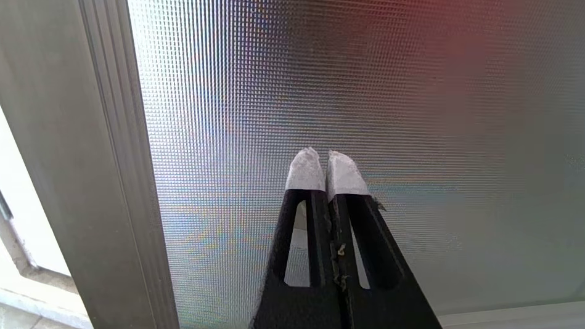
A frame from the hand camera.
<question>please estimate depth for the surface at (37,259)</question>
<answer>42.2 inches</answer>
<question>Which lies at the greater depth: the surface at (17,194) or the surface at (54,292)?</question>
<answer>the surface at (54,292)</answer>
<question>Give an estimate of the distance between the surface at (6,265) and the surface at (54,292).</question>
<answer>5.8 inches</answer>
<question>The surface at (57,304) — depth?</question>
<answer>44.0 inches</answer>
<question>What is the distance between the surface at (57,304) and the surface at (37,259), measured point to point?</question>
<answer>5.9 inches</answer>
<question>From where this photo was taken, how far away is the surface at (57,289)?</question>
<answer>42.6 inches</answer>
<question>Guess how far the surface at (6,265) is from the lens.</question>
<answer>42.4 inches</answer>
